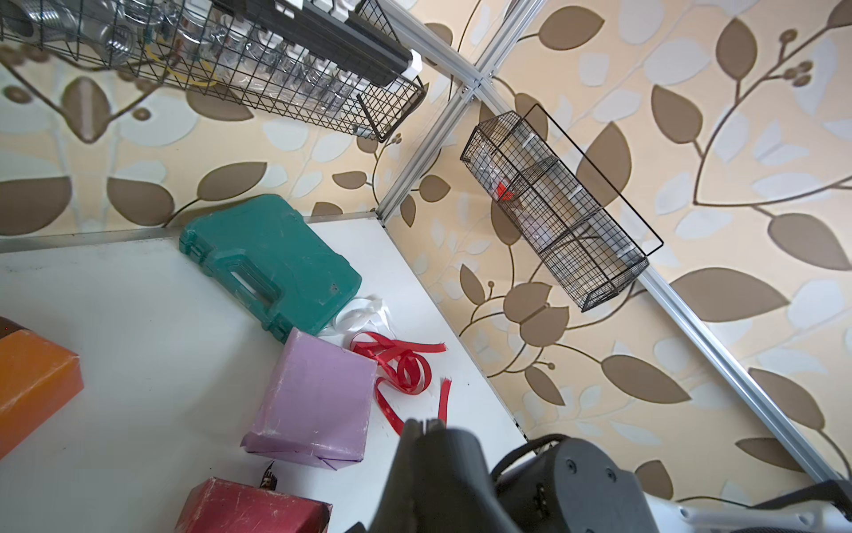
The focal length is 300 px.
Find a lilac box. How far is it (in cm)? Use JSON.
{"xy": [309, 428], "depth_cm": 36.4}
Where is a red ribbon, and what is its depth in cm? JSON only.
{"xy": [386, 350], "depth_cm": 56.4}
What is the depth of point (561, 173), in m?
0.609
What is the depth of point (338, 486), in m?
0.416
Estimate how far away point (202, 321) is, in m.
0.429
